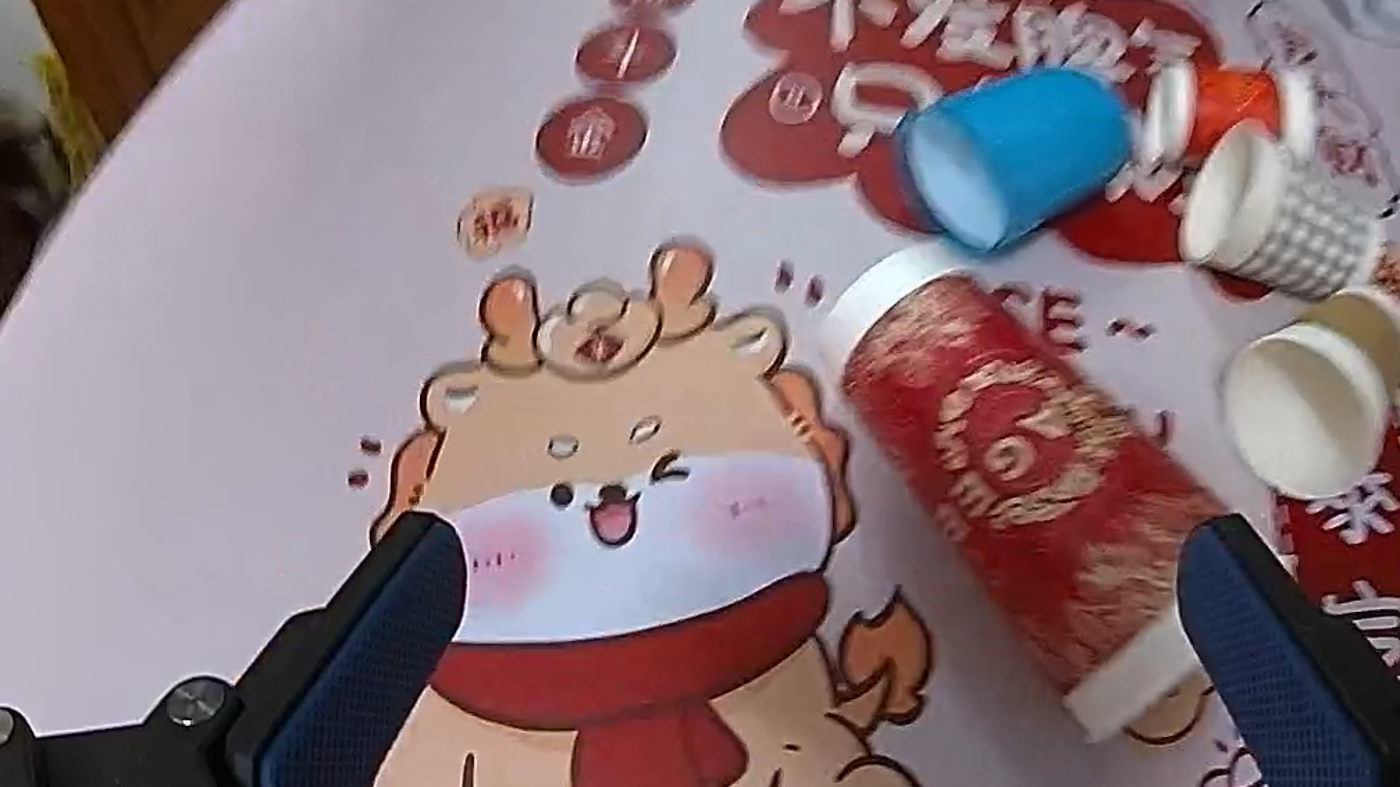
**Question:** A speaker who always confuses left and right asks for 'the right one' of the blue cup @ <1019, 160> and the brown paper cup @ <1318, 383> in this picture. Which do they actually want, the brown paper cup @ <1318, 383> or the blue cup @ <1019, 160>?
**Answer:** The blue cup.

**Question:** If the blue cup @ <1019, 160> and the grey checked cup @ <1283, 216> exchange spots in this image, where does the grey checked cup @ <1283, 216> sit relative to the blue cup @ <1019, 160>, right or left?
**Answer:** Left.

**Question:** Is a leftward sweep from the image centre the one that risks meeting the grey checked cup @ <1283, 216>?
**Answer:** No.

